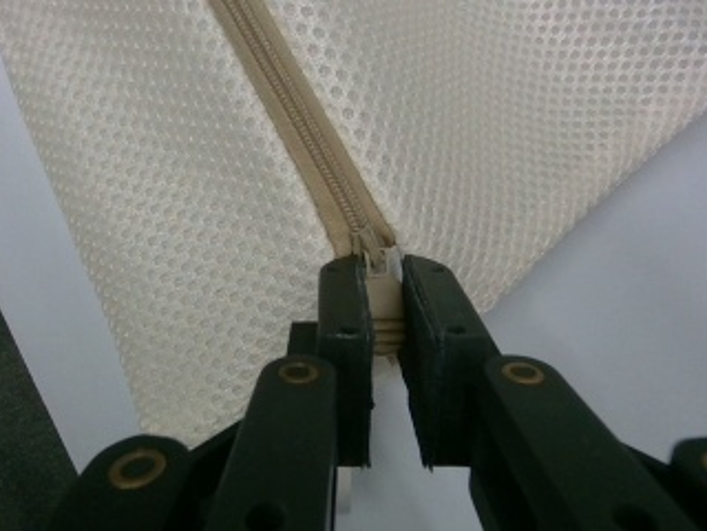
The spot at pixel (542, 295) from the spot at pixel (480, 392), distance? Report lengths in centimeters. 9.6 centimeters
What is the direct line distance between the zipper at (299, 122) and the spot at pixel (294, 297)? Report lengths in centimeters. 3.7 centimeters
